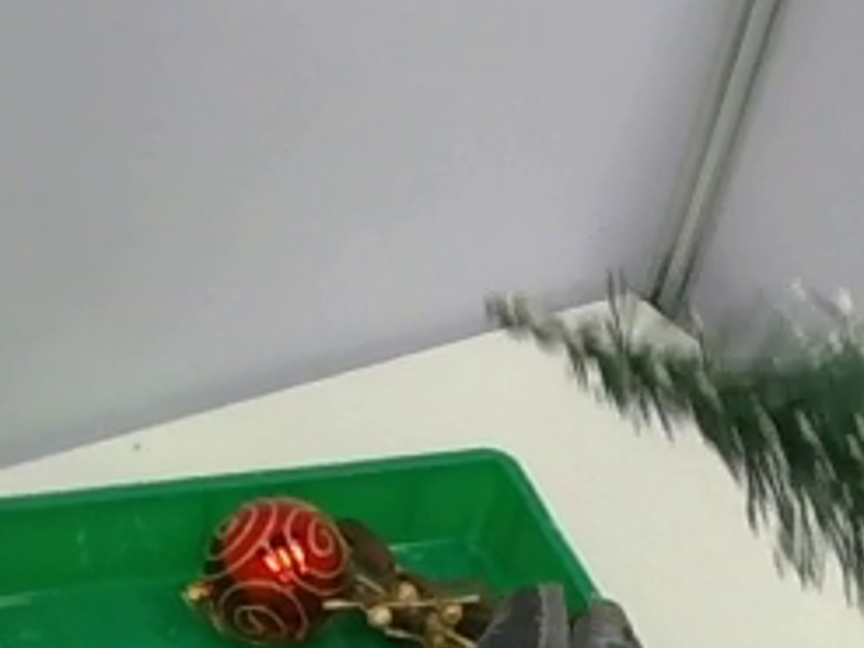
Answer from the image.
(1) If the camera had to face away from the large red glitter ball at (274, 558), which way would it rotate, right or left?
Solution: right
(2) One statement says the large red glitter ball at (274, 558) is right of the image centre; another says it is left. Which should be rejected, the first or the second?
Solution: the first
